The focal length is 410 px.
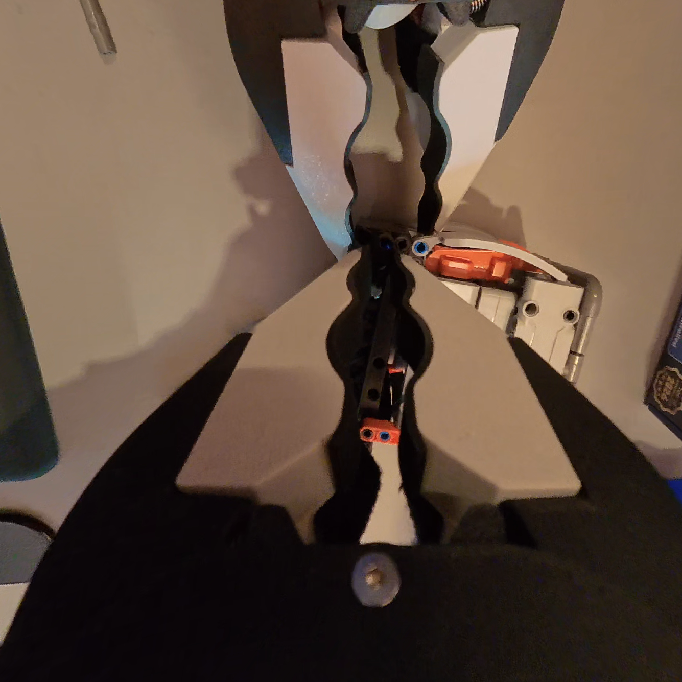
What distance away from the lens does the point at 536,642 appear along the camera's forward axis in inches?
1.84

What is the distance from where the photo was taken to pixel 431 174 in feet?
0.503

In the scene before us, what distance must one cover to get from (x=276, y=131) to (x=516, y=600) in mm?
132

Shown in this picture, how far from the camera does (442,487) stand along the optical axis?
7.2cm

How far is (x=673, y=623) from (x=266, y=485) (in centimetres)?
5.5

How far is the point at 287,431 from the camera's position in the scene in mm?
75

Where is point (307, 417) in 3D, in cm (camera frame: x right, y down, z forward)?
(-0.5, 1.3, 7.7)

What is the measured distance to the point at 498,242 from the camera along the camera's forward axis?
156 mm

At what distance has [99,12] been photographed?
0.190 metres

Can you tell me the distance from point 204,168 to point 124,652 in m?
0.222

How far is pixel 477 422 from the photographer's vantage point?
0.074 metres

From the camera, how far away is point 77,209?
0.235 m

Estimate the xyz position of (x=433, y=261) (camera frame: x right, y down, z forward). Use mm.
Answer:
(41, -35, 171)

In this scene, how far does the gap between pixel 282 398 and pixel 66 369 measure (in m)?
0.252

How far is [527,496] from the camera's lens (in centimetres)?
6.3

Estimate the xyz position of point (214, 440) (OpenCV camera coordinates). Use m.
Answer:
(-0.021, 0.016, 0.075)
